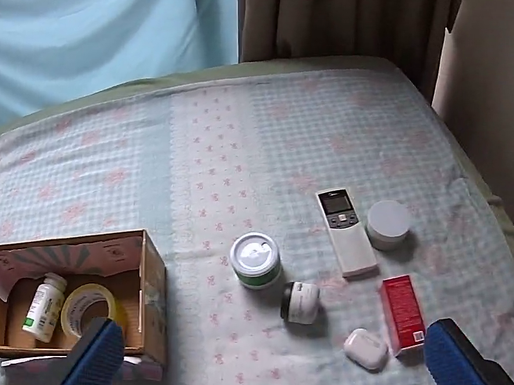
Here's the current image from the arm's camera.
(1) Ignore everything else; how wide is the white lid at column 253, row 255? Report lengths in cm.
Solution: ~6.7 cm
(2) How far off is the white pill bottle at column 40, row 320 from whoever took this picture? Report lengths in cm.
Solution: ~43.7 cm
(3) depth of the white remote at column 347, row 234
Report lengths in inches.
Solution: ~21.2 in
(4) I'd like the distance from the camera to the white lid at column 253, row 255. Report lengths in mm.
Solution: ~489 mm
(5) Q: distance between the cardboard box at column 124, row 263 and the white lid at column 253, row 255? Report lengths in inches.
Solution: ~7.8 in
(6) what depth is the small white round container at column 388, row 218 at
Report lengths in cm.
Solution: ~52.2 cm
